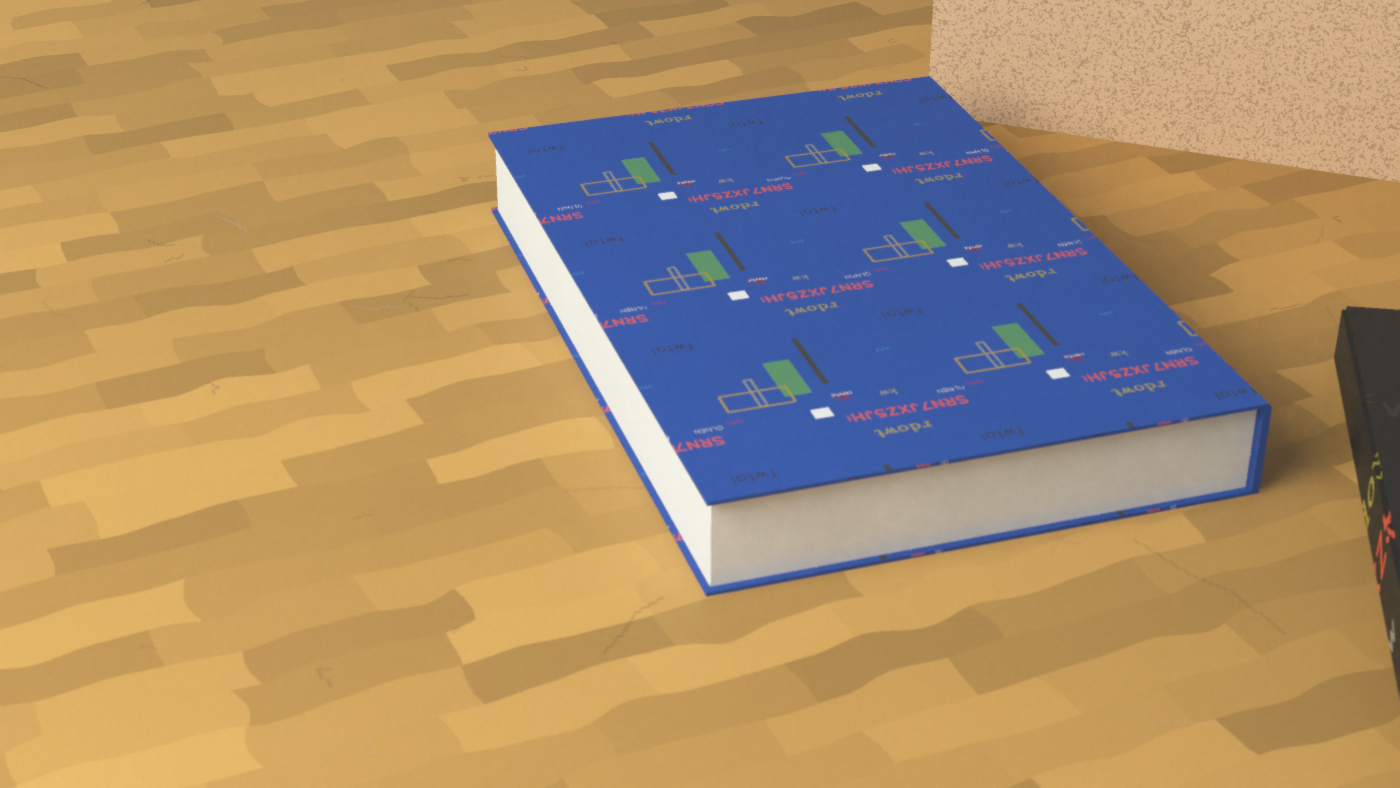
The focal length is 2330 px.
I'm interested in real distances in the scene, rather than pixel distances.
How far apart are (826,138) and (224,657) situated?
0.791 feet

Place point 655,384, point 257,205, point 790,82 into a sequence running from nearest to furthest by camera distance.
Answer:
point 655,384 < point 257,205 < point 790,82

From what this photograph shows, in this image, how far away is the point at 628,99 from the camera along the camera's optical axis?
71.4cm

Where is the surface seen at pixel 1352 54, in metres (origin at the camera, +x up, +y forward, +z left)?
(0.095, 0.653, -0.183)

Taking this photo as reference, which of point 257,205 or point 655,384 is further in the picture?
point 257,205

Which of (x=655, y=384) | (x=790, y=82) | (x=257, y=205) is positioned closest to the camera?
(x=655, y=384)

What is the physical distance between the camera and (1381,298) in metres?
0.606

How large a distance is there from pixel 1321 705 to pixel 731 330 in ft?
0.526

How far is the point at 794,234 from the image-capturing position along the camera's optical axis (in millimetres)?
584

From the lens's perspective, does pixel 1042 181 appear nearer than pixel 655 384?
No

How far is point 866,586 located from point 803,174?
0.508 ft

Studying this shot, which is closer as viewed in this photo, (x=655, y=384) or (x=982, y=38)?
(x=655, y=384)

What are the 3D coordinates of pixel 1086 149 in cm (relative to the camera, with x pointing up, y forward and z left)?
(7.2, 68.5, -11.4)

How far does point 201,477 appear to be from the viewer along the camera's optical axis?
0.530 m

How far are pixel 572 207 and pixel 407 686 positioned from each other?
17.1 centimetres

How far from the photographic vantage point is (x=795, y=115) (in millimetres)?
646

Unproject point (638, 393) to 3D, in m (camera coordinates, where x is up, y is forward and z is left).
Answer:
(0.000, 0.526, 0.014)

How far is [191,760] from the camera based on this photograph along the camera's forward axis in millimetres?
445

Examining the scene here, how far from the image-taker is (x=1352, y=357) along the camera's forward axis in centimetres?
55.2

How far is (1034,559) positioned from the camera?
1.652ft

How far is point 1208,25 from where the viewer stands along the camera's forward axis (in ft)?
2.176

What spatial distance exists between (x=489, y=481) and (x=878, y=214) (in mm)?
131

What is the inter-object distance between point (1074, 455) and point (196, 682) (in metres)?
0.192
